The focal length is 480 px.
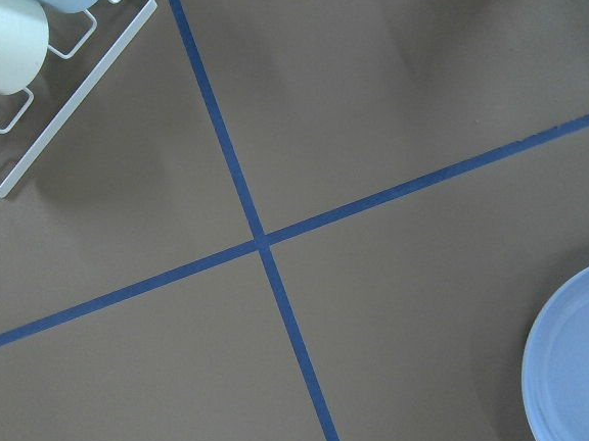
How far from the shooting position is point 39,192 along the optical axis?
0.421m

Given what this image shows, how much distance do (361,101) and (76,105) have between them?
0.255 metres

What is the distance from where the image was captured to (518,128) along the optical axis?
1.327 ft

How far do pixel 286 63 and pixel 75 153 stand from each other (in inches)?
8.07

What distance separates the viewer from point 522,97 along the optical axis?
16.04 inches

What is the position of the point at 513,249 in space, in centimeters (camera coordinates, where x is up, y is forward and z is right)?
(-2.4, 39.3, 18.0)

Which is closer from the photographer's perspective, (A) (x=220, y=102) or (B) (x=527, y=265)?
(B) (x=527, y=265)

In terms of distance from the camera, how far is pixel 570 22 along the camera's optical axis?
1.354 feet

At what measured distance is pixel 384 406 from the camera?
1.261ft

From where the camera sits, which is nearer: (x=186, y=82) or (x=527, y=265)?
(x=527, y=265)

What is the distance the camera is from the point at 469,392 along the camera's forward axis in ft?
1.256

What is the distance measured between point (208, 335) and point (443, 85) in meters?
0.293

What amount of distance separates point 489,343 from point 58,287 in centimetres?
36.7

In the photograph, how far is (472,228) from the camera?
397 mm

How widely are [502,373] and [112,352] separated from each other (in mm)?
323

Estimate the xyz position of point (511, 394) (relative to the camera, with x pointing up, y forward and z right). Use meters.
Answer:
(-0.140, 0.382, 0.175)

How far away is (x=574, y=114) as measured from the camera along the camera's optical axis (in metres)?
0.403

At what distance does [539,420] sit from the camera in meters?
0.372

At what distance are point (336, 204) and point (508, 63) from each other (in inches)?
7.50

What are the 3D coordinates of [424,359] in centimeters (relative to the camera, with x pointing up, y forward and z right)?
(-11.4, 38.7, 10.6)
